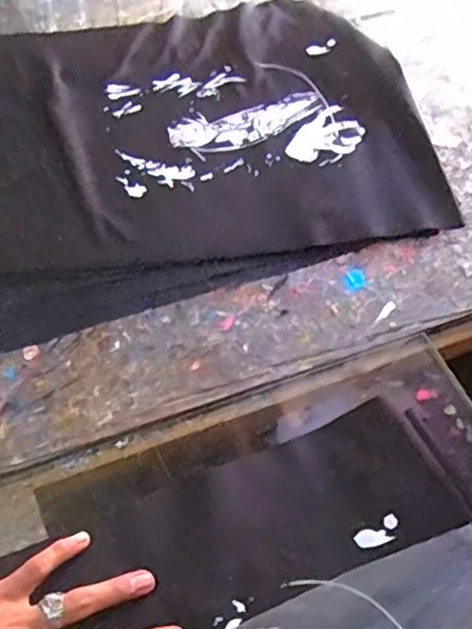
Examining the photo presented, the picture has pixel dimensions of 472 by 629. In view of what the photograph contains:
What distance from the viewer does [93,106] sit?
2.257 ft

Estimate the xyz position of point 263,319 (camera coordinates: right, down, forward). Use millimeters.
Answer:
(23, 4, 553)

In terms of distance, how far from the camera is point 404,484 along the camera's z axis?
472mm

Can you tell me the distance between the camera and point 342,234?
0.612m

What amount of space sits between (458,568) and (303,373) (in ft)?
0.596

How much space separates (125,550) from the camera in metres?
0.447

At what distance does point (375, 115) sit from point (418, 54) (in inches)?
6.13

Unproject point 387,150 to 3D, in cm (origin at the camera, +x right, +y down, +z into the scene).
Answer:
(15.1, -16.4, 65.8)

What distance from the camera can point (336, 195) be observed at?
0.632 m

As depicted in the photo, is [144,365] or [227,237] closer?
[144,365]

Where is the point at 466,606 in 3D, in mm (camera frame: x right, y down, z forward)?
(150, 190, 422)

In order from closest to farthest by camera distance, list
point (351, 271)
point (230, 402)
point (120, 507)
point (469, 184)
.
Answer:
1. point (120, 507)
2. point (230, 402)
3. point (351, 271)
4. point (469, 184)

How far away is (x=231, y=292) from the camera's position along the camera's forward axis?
0.568 m

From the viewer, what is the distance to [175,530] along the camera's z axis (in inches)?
18.02

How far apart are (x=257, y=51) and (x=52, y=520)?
55.4cm

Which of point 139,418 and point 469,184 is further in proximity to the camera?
point 469,184

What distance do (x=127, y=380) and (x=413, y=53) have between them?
538 mm

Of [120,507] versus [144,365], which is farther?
[144,365]

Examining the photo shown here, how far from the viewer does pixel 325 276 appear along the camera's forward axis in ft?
1.929

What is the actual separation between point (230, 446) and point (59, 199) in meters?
0.286

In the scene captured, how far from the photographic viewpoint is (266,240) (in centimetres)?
59.8

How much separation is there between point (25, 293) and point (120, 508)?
20.5cm

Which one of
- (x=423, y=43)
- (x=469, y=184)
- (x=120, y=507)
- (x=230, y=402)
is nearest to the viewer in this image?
(x=120, y=507)
